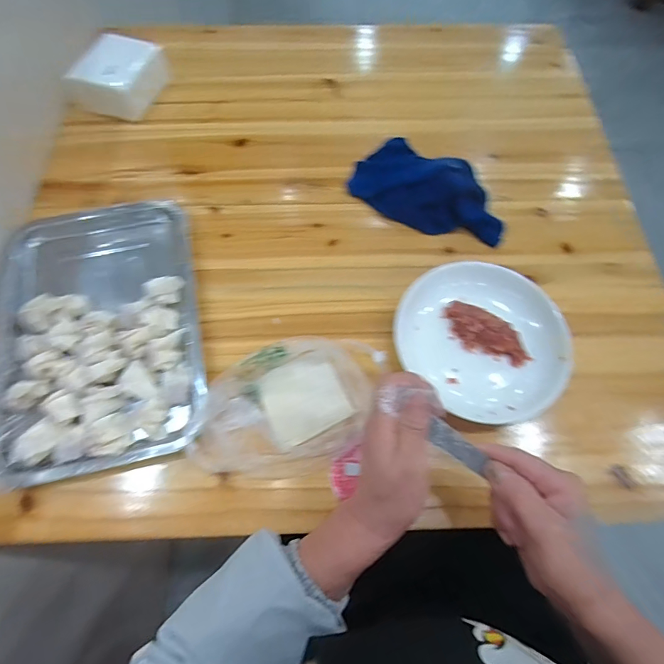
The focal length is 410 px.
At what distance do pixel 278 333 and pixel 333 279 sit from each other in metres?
0.092

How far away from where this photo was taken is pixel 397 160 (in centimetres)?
52.5

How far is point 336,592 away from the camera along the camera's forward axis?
0.297m

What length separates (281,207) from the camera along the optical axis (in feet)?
1.719

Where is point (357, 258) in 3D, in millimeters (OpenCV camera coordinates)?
(31, -89, 493)

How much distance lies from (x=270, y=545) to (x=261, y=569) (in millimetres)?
17

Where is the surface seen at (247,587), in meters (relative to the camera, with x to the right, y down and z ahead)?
(-0.060, 0.181, 0.288)

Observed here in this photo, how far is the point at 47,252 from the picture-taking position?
468mm

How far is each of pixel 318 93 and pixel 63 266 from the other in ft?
1.392

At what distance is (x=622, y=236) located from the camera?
0.511 meters

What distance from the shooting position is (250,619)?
274 mm

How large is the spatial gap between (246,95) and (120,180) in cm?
22.1

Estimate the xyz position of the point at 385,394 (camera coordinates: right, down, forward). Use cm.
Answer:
(4.1, 4.7, 30.9)

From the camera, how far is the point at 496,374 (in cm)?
42.3

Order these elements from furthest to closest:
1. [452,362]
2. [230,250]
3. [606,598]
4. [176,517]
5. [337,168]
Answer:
1. [337,168]
2. [230,250]
3. [452,362]
4. [176,517]
5. [606,598]

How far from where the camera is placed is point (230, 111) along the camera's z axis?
59.3 centimetres

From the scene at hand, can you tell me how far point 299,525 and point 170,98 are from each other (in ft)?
1.959

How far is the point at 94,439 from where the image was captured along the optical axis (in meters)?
0.381

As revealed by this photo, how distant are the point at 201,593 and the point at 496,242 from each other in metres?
0.473

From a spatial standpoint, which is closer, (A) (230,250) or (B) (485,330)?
(B) (485,330)

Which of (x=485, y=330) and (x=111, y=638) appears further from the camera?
(x=111, y=638)

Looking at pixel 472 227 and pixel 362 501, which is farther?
pixel 472 227

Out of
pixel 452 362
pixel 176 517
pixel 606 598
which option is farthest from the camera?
pixel 452 362
